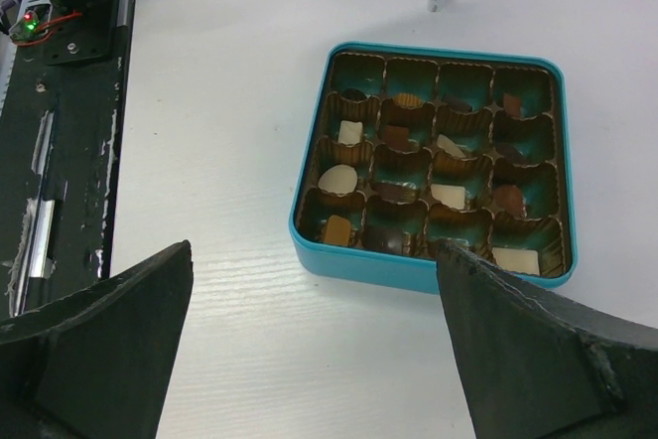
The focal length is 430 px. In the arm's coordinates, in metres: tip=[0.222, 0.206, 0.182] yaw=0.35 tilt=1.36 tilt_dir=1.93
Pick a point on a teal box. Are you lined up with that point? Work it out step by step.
Teal box: pixel (438, 163)
Going straight down, the gripper lands at: (327, 338)
Offset right in the image: about 0.085 m
Offset up in the image: about 0.119 m
Image right, in the arm's axes = (cos(yaw), sin(yaw)) = (cos(0.35), sin(0.35)) = (0.939, 0.343)
Image up, in the arm's axes = (-sin(yaw), cos(yaw)) = (-0.343, 0.939)
Move = offset right * image right + offset up * image up = 0.085 * (0.939, 0.343) + 0.119 * (-0.343, 0.939) = (0.039, 0.141) m
Goal = tip + move = (0.222, 0.206) + (0.039, 0.141) = (0.261, 0.347) m
Distance to move = sqrt(0.039^2 + 0.141^2) = 0.146 m
Lined up (within 0.02 m)? 0.146 >= 0.02, so no
